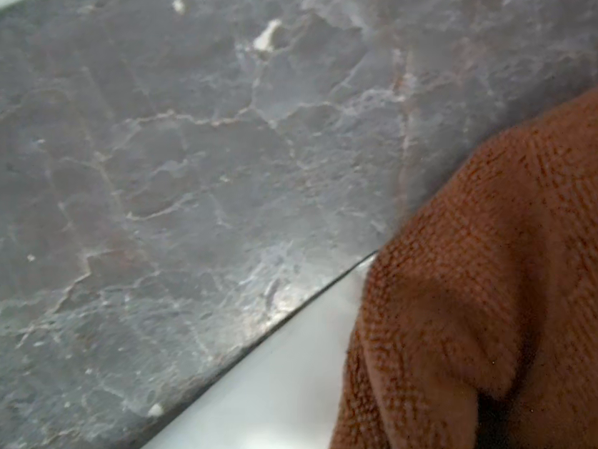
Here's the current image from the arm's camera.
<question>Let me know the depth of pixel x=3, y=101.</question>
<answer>Around 13.4 centimeters.</answer>
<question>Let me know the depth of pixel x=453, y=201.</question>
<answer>Around 8.7 centimeters.</answer>
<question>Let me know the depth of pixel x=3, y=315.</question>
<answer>Around 15.4 centimeters.</answer>
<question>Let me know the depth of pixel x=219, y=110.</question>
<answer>Around 11.4 centimeters.</answer>
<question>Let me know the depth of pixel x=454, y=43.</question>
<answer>Around 9.0 centimeters.</answer>
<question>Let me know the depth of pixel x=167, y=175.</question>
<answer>Around 12.3 centimeters.</answer>
